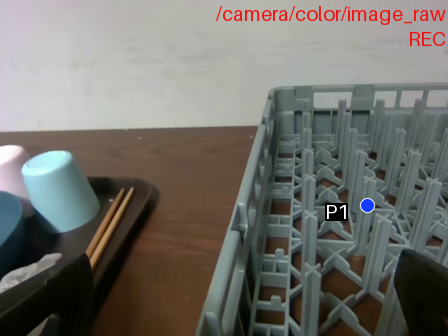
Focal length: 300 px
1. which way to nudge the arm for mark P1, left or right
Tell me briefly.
right
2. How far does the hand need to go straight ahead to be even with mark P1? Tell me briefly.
Roughly 17.2 centimetres ahead of the tips.
